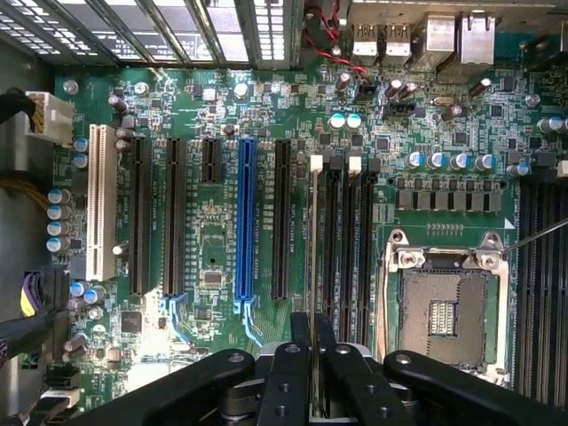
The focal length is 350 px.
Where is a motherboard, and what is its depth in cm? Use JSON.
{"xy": [240, 200], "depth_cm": 19.6}
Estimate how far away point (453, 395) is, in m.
0.09
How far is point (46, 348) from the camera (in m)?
0.18
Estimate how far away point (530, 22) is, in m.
0.18
